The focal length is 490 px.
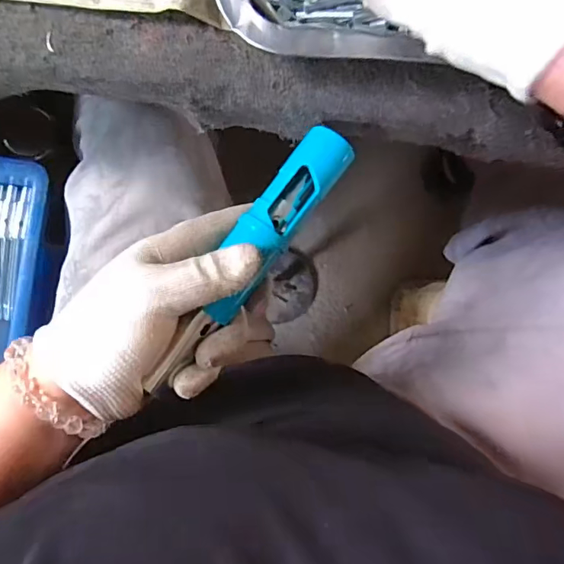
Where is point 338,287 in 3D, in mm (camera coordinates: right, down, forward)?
(88, 7, 863)

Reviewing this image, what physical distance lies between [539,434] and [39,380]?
0.372m

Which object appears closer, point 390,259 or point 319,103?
point 319,103

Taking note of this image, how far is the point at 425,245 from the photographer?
0.866m

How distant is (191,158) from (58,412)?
226 mm

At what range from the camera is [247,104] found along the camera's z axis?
0.258 metres

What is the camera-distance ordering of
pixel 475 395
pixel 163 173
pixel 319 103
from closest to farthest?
pixel 319 103 < pixel 163 173 < pixel 475 395

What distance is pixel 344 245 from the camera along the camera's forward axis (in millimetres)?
867

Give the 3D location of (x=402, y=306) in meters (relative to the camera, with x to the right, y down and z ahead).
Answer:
(0.193, 0.039, 0.866)

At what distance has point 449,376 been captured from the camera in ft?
1.521

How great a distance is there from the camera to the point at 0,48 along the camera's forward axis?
22.4 cm

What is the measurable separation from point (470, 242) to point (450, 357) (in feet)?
0.598

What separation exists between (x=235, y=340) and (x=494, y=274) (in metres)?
0.350

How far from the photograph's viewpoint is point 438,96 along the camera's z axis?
0.867 feet

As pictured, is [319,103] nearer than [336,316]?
Yes

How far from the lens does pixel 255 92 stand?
0.830ft

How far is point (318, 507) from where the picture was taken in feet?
0.637

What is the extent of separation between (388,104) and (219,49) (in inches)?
3.63

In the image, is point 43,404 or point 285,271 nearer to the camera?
point 43,404

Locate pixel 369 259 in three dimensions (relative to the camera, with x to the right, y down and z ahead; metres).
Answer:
(0.141, -0.042, 0.873)

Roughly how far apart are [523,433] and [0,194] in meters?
0.494

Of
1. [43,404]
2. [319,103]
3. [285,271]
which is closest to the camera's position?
[43,404]

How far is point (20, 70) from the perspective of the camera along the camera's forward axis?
23.2 cm
